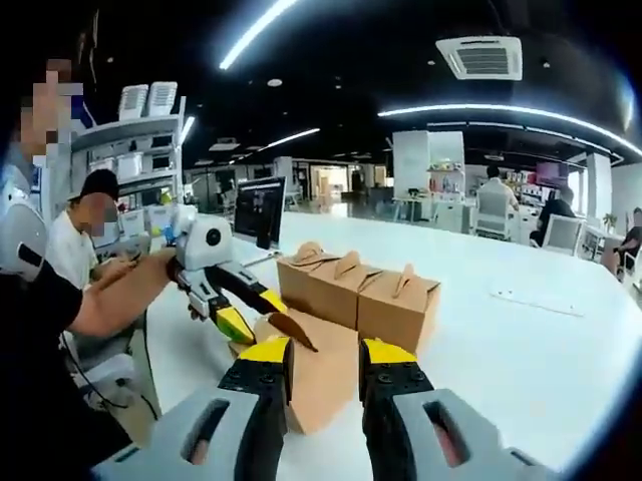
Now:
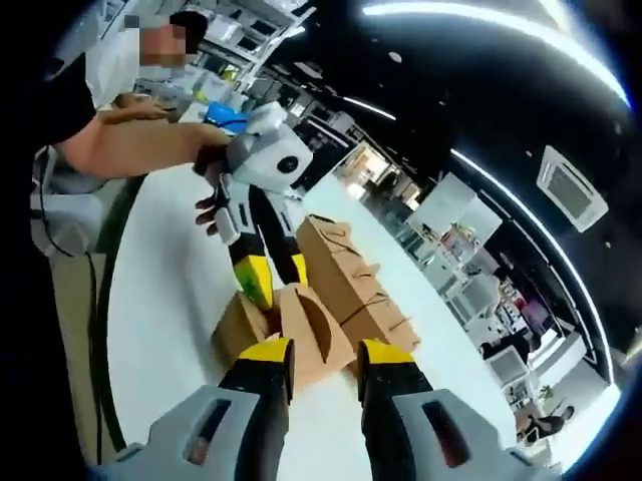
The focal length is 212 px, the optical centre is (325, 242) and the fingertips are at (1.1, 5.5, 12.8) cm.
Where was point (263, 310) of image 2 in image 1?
[249, 343]
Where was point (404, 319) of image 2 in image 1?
[407, 277]
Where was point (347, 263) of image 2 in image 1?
[325, 271]
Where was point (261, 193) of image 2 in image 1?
[215, 268]
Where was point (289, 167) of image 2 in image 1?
[216, 238]
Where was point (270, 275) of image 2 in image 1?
[240, 316]
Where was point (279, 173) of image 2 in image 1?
[212, 247]
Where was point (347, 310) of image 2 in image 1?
[350, 308]
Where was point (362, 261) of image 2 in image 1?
[339, 261]
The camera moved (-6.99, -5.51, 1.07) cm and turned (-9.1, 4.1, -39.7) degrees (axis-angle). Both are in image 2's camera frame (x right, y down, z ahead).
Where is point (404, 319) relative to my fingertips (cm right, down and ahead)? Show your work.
Same point in image 1: (407, 277)
Lens distortion: too large to triangulate
Estimated depth ≈ 30.3 cm
Right of the camera ≈ 12.5 cm
Down from the camera ≈ 12.2 cm
Offset = (right, down, depth) − fingertips = (12.5, 12.2, 30.3) − (1.1, 5.5, 12.8) = (11.4, 6.7, 17.5) cm
Would the fingertips close on that exact spot? no
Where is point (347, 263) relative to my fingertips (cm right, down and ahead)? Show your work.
Same point in image 1: (325, 271)
Lens distortion: small
Without the rotation = (325, 271) rotated by (9.1, -4.1, 39.7) degrees = (304, 228)
Parallax in x = 304 − 347 = -43 px
Pixels from centre = 304 − 325 = -21 px
Depth = (focal length × move right − pixels from centre × move ahead) ÷ parallax = (212 × (-6.99) − (-21) × 1.07) ÷ (-43) = (-1481.88 − (-22.47)) ÷ (-43) = -1459.41 ÷ (-43) = 33.9 cm
Right of the camera = (x − centre x) × depth ÷ focal length = (347 − 325) × 33.9 ÷ 212 = 3.5 cm
Down from the camera = (y − centre y) × depth ÷ focal length = (263 − 242) × 33.9 ÷ 212 = 3.4 cm
Offset = (right, down, depth) − fingertips = (3.5, 3.4, 33.9) − (1.1, 5.5, 12.8) = (2.4, -2.1, 21.1) cm
Would the fingertips close on that exact spot? no
